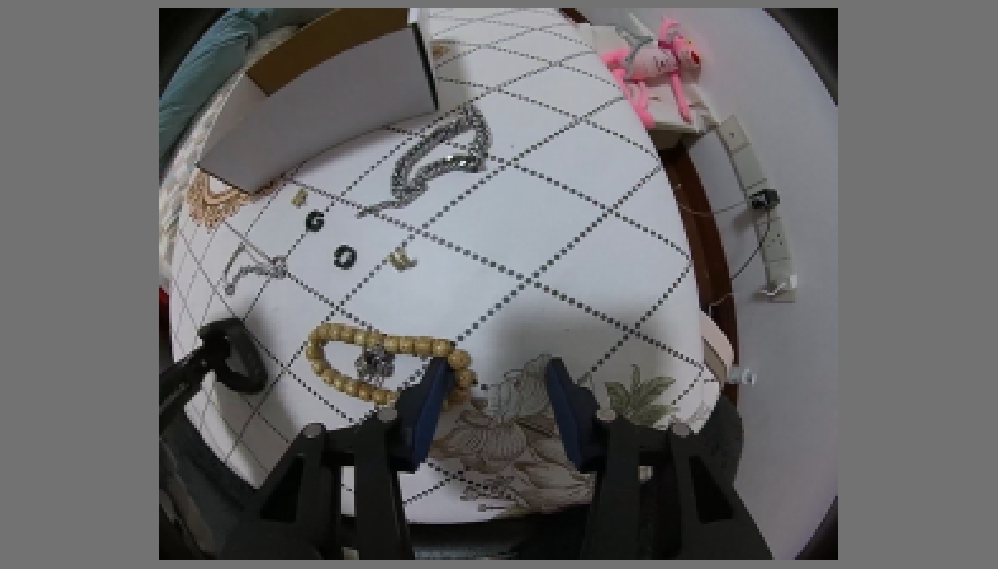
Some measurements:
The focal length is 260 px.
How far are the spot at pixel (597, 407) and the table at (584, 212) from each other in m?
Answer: 0.098
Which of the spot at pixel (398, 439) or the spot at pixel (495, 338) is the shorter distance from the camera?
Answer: spot at pixel (398, 439)
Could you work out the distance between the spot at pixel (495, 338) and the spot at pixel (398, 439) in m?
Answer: 0.069
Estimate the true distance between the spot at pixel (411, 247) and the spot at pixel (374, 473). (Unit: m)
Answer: 0.107
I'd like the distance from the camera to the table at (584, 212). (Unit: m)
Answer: 0.131
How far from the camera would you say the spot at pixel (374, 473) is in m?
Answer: 0.050
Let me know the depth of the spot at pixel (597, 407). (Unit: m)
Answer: 0.081
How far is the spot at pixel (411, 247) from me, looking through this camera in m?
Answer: 0.130
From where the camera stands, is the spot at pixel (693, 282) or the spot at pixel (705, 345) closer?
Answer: spot at pixel (693, 282)
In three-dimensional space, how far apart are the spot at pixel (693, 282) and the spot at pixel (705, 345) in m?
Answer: 0.076
